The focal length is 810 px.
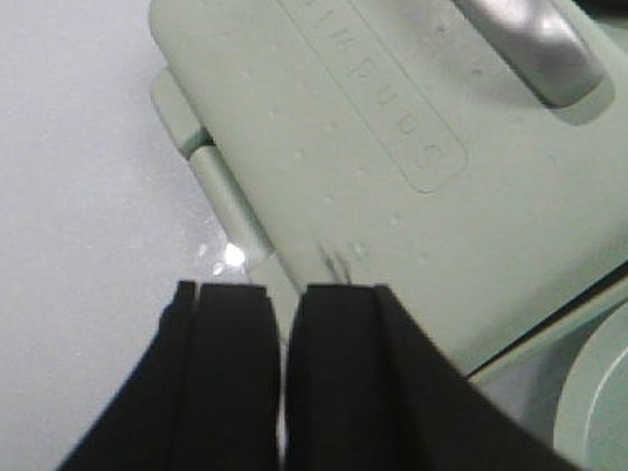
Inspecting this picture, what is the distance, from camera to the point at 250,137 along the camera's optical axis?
376 millimetres

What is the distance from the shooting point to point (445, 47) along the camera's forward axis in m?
0.334

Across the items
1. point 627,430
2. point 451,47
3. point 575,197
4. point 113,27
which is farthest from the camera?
point 113,27

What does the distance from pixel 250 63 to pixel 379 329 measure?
0.968 feet

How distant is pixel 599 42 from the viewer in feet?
1.009

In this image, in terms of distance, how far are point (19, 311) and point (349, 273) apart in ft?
0.824

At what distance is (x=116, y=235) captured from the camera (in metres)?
0.499

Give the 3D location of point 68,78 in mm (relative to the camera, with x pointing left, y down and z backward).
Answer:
(171, -109, -553)

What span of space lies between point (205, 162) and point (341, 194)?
93mm

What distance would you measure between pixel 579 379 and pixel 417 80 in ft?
0.514

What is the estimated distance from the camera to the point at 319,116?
1.178 feet

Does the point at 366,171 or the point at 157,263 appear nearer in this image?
the point at 366,171

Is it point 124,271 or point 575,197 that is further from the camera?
point 124,271

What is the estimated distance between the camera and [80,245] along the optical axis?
50.3cm

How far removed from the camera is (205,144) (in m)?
0.416

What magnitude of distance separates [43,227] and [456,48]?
0.303m

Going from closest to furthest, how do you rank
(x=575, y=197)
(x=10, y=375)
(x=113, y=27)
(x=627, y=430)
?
(x=575, y=197)
(x=627, y=430)
(x=10, y=375)
(x=113, y=27)

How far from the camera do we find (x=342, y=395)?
9.4 centimetres

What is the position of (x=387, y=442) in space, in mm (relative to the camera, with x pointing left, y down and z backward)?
(-8, 21, -88)

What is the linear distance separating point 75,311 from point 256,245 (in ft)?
0.531

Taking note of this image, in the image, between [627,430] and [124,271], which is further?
[124,271]

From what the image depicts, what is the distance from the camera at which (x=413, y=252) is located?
12.89 inches

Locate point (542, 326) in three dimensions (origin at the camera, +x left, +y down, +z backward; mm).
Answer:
(-98, 38, -356)
